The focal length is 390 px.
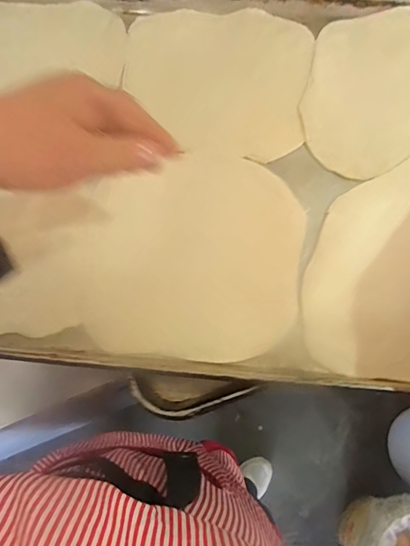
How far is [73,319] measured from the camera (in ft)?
1.092

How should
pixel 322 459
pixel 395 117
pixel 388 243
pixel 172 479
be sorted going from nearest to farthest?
pixel 172 479
pixel 388 243
pixel 395 117
pixel 322 459

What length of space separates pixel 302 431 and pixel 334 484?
6.94 inches

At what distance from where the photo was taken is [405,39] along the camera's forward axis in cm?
43.7

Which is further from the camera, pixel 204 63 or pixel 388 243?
pixel 204 63

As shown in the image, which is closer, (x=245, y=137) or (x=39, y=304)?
(x=39, y=304)

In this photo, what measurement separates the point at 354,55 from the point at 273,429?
1.093m

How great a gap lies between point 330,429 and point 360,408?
0.126 m

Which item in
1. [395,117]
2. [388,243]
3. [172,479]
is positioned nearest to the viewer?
[172,479]

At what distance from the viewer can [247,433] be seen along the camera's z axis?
1238mm

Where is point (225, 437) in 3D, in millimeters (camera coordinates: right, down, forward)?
(61, 536, 1231)

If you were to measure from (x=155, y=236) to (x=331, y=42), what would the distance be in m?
0.286

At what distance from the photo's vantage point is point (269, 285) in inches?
13.75

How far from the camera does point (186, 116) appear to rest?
0.396 m

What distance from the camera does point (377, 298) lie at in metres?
0.345

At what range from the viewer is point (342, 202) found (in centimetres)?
37.7

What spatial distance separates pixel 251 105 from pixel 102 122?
8.50 inches

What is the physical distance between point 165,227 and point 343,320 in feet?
0.574

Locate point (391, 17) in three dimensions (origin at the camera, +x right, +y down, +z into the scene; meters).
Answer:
(0.194, -0.265, 0.442)

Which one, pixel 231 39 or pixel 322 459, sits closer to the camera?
pixel 231 39

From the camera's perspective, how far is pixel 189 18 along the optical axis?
1.444 ft

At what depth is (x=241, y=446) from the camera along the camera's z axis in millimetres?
1230

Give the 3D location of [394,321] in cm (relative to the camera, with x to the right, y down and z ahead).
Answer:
(16.0, 4.4, 34.0)
